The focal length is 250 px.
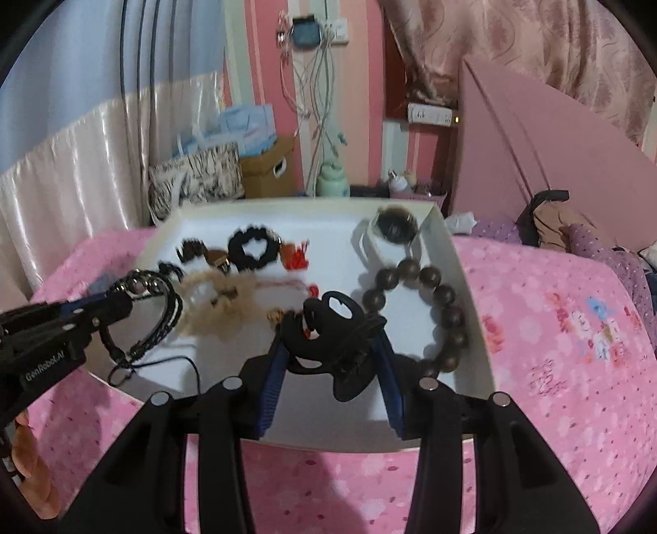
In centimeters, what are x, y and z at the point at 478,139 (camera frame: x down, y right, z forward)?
(-38.2, 43.8, 58.0)

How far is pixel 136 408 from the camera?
0.141 metres

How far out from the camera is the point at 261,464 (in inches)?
4.87

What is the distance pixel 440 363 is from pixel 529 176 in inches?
32.00

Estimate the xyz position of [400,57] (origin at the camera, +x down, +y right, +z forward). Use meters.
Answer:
(-0.643, 0.215, 0.545)

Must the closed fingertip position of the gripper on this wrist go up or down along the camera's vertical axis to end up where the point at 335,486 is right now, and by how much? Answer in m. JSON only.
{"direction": "down", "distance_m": 0.098}

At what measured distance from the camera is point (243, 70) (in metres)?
0.635

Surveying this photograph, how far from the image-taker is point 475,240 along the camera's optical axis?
264 mm

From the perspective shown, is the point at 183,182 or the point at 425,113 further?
the point at 425,113

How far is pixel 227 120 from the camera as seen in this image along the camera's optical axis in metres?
0.698

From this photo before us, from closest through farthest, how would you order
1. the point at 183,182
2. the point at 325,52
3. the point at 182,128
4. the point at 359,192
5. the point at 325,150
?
the point at 183,182 < the point at 325,52 < the point at 182,128 < the point at 325,150 < the point at 359,192

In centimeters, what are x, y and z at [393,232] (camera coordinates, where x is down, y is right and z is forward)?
(-3.7, 6.4, 24.7)

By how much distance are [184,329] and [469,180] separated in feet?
2.601

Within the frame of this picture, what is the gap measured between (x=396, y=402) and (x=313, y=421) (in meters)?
0.100

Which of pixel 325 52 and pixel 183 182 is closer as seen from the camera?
pixel 183 182

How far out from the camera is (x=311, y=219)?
0.289m

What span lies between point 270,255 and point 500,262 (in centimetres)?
24.5

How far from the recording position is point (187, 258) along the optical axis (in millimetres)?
252

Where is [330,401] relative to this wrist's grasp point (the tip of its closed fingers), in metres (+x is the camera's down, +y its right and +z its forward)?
(0.054, 0.000, 0.027)

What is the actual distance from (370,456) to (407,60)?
873 millimetres

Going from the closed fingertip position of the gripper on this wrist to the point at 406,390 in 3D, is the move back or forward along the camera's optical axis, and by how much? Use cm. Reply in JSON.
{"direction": "back", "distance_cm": 5.6}

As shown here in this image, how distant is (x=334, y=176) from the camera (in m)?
0.804

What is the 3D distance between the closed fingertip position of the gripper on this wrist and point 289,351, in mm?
30

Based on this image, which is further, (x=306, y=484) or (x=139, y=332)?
(x=139, y=332)

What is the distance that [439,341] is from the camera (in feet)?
0.595

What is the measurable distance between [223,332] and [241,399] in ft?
0.463

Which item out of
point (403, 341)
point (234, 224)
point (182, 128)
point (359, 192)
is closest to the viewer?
point (403, 341)
